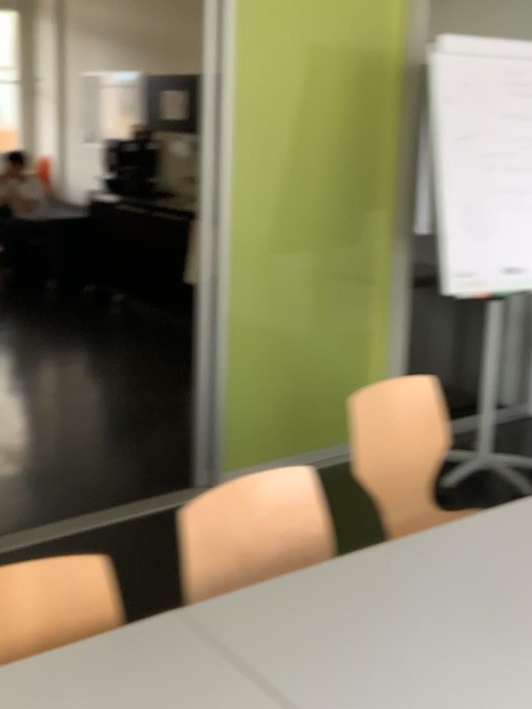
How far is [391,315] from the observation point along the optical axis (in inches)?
182

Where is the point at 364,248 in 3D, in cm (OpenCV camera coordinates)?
(46, -49, 443)

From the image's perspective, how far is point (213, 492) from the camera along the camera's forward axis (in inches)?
81.9

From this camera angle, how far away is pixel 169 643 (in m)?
1.67

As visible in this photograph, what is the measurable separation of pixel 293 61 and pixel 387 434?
1.81 m

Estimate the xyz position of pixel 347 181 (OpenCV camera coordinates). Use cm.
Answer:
(36, -78, 426)

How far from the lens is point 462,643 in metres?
1.70

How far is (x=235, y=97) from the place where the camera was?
3811 mm

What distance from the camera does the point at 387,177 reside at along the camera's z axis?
4385 mm

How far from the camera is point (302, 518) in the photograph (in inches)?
87.2

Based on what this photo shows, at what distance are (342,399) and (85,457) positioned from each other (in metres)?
1.23

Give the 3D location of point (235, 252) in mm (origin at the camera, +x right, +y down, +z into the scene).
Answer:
(-126, -428, 3993)

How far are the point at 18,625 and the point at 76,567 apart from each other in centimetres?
14

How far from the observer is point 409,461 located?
2936 mm

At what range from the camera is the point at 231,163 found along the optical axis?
3884 mm
